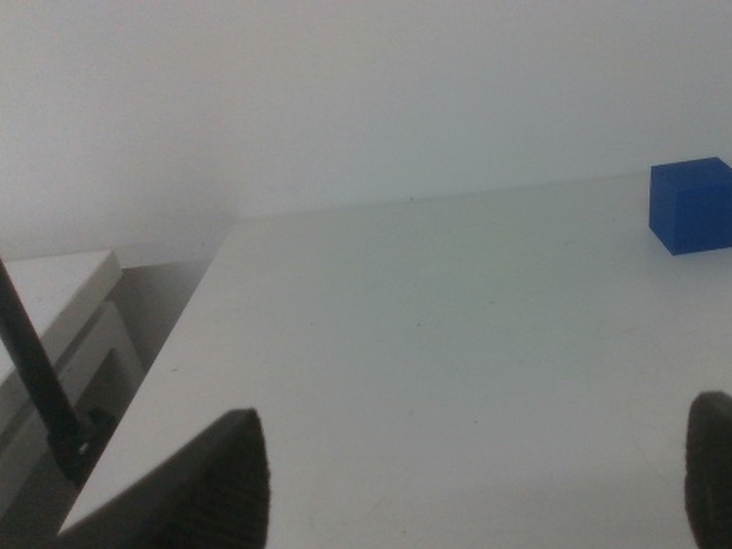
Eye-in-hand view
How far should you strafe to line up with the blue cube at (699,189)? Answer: right by 16.3 cm
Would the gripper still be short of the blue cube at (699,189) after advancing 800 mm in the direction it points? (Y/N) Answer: N
